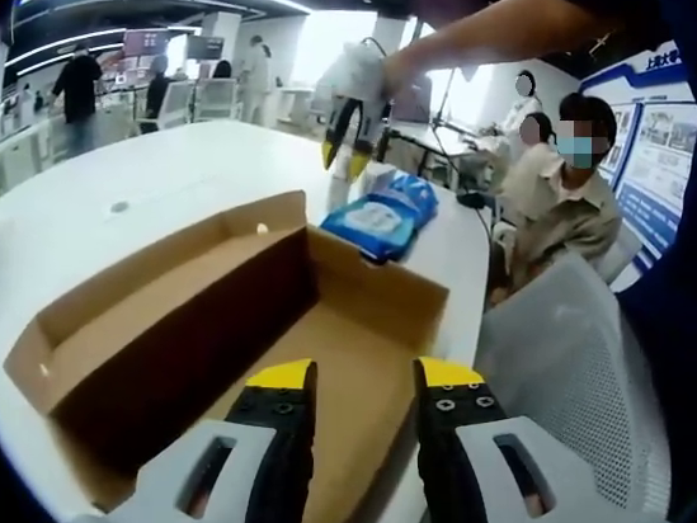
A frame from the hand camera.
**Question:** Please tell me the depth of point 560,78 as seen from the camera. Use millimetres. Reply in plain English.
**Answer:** Its depth is about 2477 mm.

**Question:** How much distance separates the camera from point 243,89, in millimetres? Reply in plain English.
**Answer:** Depth: 2748 mm.

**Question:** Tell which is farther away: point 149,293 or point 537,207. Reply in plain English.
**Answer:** Point 537,207 is the more distant one.

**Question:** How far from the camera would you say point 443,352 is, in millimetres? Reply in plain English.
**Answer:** Roughly 280 mm.

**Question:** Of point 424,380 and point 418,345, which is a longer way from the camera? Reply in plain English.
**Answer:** The farther one is point 418,345.

